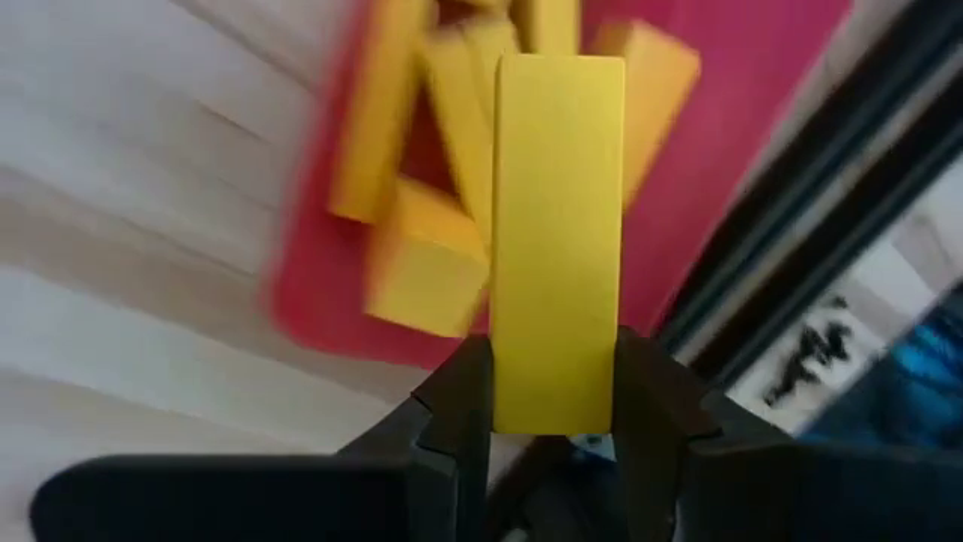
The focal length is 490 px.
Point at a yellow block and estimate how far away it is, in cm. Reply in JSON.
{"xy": [557, 240], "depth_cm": 9.1}
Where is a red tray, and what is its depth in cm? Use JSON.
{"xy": [757, 38], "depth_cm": 16.3}
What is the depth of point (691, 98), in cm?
18.3
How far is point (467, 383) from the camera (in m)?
0.080
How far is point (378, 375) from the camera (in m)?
0.237
